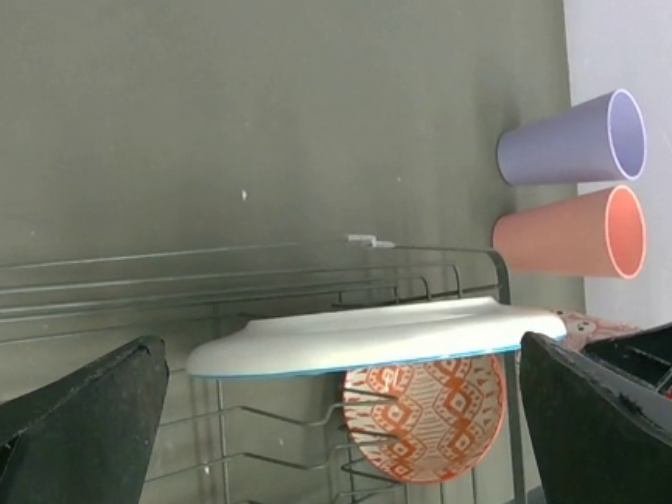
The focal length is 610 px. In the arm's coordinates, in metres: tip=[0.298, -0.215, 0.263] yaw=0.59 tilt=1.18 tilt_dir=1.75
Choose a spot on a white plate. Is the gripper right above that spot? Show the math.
White plate: at (319, 343)
Spot straight below the gripper: (29, 354)
Offset right in the image ≈ 0.063 m
Offset up in the image ≈ 0.004 m
Image right, in the arm's axes = (cos(yaw), sin(yaw)) = (cos(0.59), sin(0.59)) = (0.831, 0.556)
Image up, in the arm's axes = (-sin(yaw), cos(yaw)) = (-0.556, 0.831)
Move = offset right × image right + offset up × image up = 0.063 × (0.831, 0.556) + 0.004 × (-0.556, 0.831) = (0.050, 0.038) m
New position = tip + move = (0.298, -0.215) + (0.050, 0.038) = (0.348, -0.177) m
Length of the move = √(0.050² + 0.038²) = 0.063 m
Lined up (within 0.02 m)? 0.063 ≥ 0.02, so no
